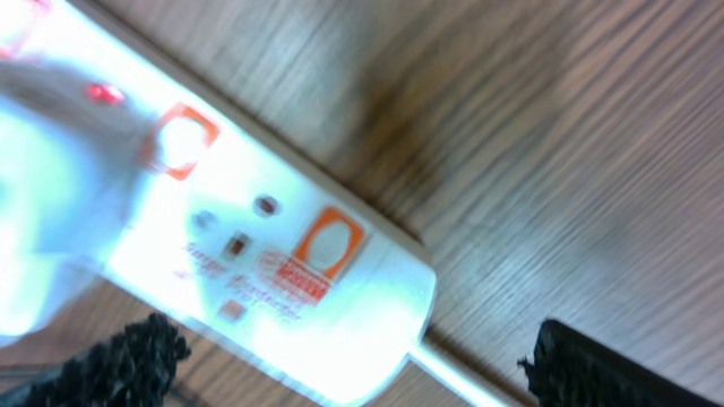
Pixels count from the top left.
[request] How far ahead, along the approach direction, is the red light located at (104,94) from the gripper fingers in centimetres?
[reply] approximately 3.4 cm
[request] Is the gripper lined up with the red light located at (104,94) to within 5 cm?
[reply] nope
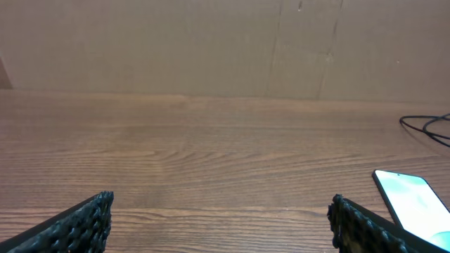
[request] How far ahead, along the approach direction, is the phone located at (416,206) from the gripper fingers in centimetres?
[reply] approximately 15.8 cm
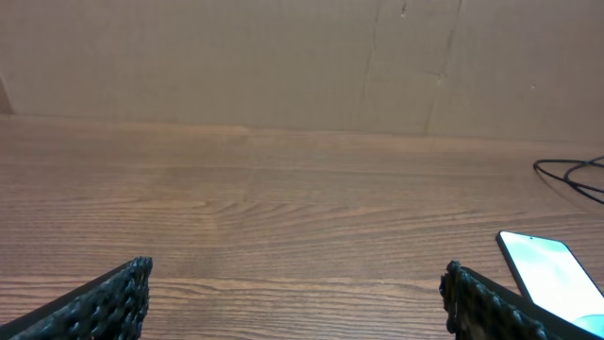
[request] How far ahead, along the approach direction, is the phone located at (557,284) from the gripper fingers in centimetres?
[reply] approximately 15.5 cm
